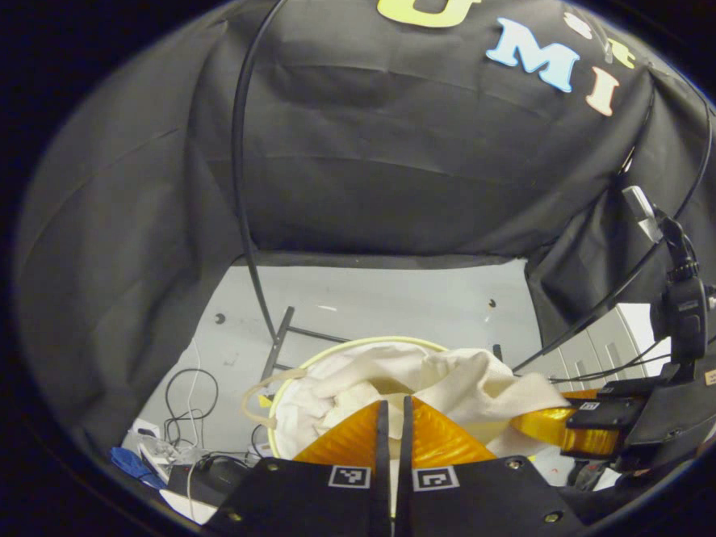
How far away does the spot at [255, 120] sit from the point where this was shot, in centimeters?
70.4 centimeters.
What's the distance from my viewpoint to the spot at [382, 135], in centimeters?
75.9 centimeters.
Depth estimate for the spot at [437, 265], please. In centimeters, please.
128.5 centimeters.
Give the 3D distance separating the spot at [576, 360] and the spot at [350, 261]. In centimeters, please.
122.5 centimeters.
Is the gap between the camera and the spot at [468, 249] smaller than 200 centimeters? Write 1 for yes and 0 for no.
1
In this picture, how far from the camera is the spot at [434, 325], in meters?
1.106 meters.
